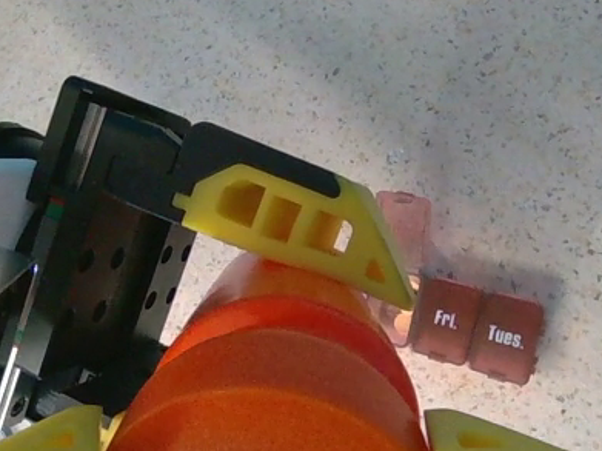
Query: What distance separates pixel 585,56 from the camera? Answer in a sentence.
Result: It's about 12.0 inches away.
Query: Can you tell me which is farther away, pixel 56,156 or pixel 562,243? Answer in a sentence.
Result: I think pixel 562,243.
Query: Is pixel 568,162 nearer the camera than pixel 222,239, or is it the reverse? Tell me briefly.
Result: Should be pixel 222,239.
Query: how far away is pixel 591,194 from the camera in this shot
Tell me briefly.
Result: 11.7 inches.
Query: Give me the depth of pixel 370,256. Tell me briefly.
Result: About 5.8 inches.
